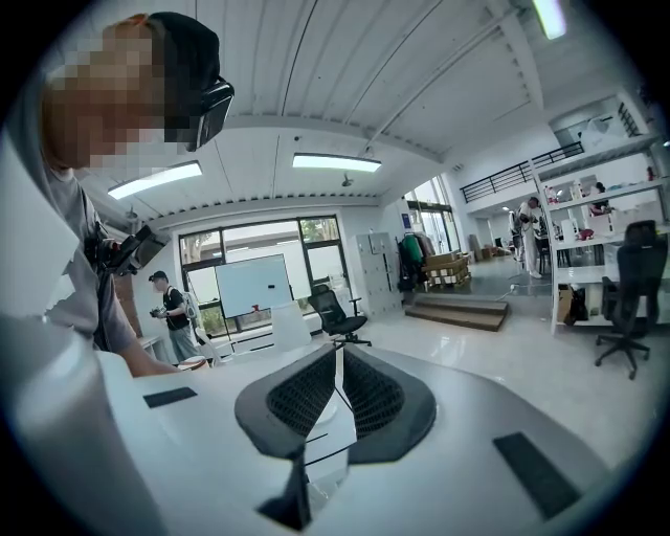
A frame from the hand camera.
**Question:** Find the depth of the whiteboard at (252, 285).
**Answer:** 248 cm

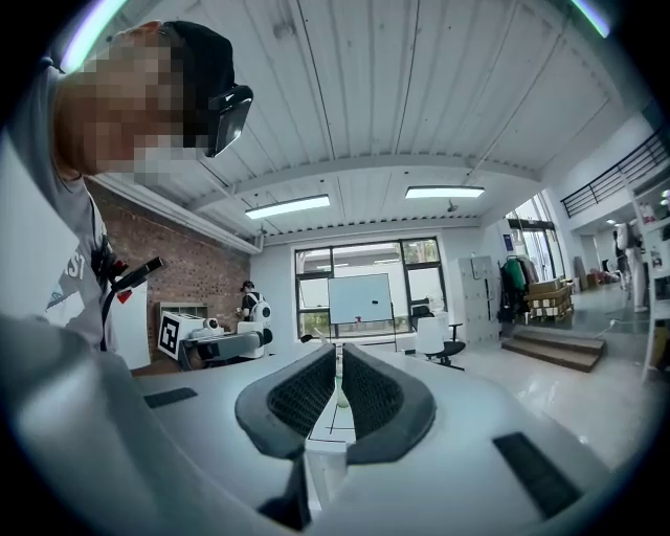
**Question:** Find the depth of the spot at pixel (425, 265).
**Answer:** 344 cm

